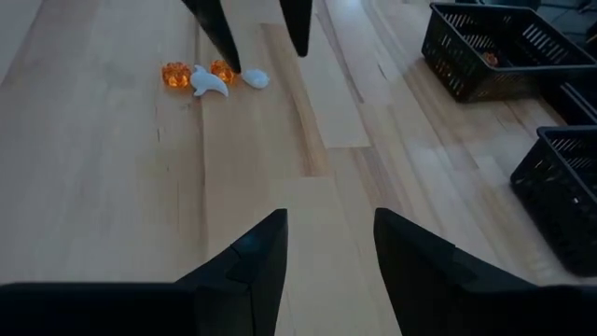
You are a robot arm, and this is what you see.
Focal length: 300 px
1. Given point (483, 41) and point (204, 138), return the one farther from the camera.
point (483, 41)
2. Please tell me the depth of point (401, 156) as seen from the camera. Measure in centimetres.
25.7
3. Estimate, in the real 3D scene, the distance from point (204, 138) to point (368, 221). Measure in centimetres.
13.4
